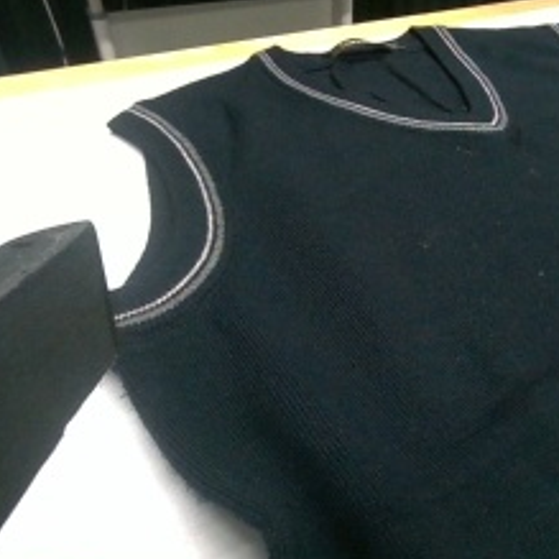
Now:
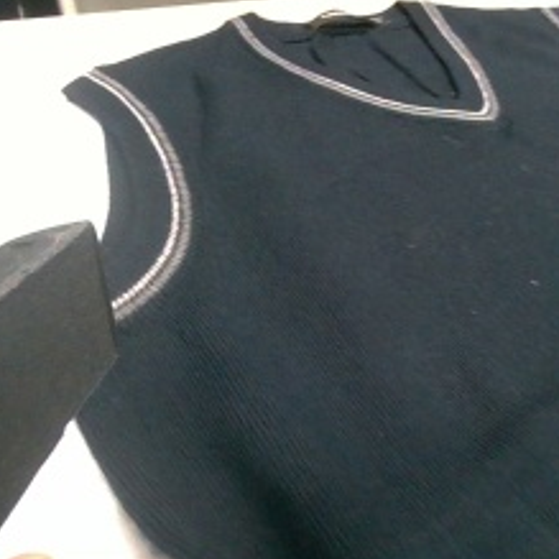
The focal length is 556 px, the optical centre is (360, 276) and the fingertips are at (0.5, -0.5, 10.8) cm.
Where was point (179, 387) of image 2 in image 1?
[217, 368]
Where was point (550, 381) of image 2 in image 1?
[555, 359]
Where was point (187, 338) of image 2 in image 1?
[223, 327]
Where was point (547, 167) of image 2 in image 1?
[555, 170]
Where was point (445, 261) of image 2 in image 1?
[457, 257]
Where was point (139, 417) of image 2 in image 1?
[182, 393]
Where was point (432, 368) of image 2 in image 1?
[444, 350]
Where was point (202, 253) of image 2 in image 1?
[235, 257]
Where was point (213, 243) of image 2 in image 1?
[244, 248]
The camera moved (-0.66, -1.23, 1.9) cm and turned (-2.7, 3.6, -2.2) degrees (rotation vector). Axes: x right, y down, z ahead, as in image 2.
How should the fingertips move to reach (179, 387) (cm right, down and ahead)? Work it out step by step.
Same point in image 1: (217, 368)
Lens distortion: small
Corrected for the turn = (217, 368) rotated by (2.7, -3.6, 2.2) degrees = (177, 336)
Disparity in y = 336 − 387 = -51 px
Pixels from centre = 336 − 276 = 60 px
Depth = (focal length × move down − pixels from centre × move ahead) ÷ disparity = (556 × (-1.23) − 60 × 1.9) ÷ (-51) = (-683.88 − 114) ÷ (-51) = -797.88 ÷ (-51) = 15.6 cm
Right of the camera = (x − centre x) × depth ÷ focal length = (179 − 360) × 15.6 ÷ 556 = -5.1 cm
Down from the camera = (y − centre y) × depth ÷ focal length = (387 − 276) × 15.6 ÷ 556 = 3.1 cm
Offset = (right, down, depth) − fingertips = (-5.1, 3.1, 15.6) − (0.5, -0.5, 10.8) = (-5.6, 3.6, 4.8) cm
Between the fingers? no
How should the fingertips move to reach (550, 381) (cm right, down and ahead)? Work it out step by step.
Same point in image 1: (555, 359)
Lens distortion: small
Corrected for the turn = (555, 359) rotated by (2.7, -3.6, 2.2) degrees = (513, 338)
Disparity in y = 338 − 381 = -43 px
Pixels from centre = 338 − 276 = 62 px
Depth = (focal length × move down − pixels from centre × move ahead) ÷ disparity = (556 × (-1.23) − 62 × 1.9) ÷ (-43) = (-683.88 − 117.8) ÷ (-43) = -801.68 ÷ (-43) = 18.6 cm
Right of the camera = (x − centre x) × depth ÷ focal length = (550 − 360) × 18.6 ÷ 556 = 6.4 cm
Down from the camera = (y − centre y) × depth ÷ focal length = (381 − 276) × 18.6 ÷ 556 = 3.5 cm
Offset = (right, down, depth) − fingertips = (6.4, 3.5, 18.6) − (0.5, -0.5, 10.8) = (5.9, 4.0, 7.8) cm
Between the fingers? no
